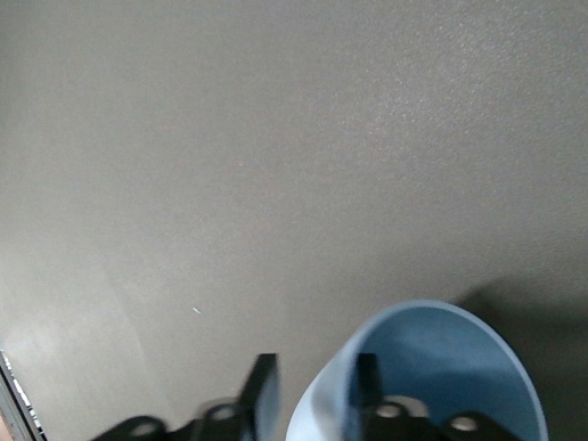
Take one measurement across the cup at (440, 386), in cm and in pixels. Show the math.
Real span ≈ 9.2 cm
Edges: (292, 417), (524, 370)
Span in pixels = √((524 − 292)² + (417 − 370)²) = 237 px
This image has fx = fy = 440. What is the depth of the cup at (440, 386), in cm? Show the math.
Distance = focal length × real span ÷ span in pixels = 440 × 9.2 ÷ 237 = 17.1 cm
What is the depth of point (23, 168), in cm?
49.6
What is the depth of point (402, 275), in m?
0.199
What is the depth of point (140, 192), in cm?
33.3
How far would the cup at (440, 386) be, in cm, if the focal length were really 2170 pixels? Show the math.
Distance = focal length × real span ÷ span in pixels = 2170 × 9.2 ÷ 237 = 84.2 cm
